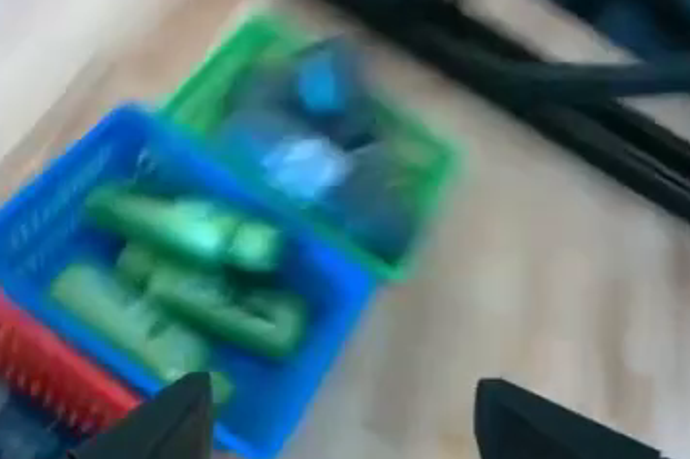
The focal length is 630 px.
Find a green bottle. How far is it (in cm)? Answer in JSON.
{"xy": [194, 227], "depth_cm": 30.7}
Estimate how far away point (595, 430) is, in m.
0.083
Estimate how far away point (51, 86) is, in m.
0.340
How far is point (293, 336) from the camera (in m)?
0.317
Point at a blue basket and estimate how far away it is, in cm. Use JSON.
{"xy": [35, 237], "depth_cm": 28.1}
